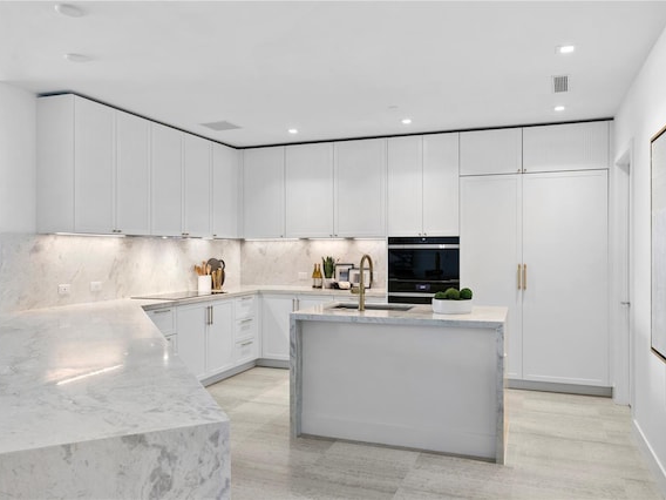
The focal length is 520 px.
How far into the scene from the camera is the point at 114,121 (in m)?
4.44

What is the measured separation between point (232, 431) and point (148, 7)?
2834 mm

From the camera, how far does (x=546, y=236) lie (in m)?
4.98

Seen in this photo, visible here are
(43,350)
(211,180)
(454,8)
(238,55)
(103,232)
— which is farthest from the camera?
(211,180)

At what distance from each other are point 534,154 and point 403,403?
290cm

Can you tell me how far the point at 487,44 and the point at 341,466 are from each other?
2741 mm

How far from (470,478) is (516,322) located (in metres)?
2.32

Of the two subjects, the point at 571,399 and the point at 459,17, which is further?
the point at 571,399

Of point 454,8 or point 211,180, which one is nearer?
point 454,8

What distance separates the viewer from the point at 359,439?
364 centimetres

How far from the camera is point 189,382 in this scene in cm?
149

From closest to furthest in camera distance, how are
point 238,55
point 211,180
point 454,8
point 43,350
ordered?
point 43,350
point 454,8
point 238,55
point 211,180

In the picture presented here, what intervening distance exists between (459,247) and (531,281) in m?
0.78

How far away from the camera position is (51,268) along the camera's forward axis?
4.26 meters

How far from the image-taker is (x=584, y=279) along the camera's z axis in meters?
4.85

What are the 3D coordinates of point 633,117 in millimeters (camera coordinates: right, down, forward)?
(2200, -965, 3719)

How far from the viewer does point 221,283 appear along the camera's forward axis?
19.2ft

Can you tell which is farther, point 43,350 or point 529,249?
point 529,249

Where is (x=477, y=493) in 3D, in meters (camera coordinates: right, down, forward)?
(0.81, 1.36, 2.86)

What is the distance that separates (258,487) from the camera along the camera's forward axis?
9.73 ft

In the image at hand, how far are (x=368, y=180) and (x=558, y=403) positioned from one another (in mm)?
2928

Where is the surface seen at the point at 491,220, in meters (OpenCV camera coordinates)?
(1.60, -0.30, 5.17)

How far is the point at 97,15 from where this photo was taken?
2769mm
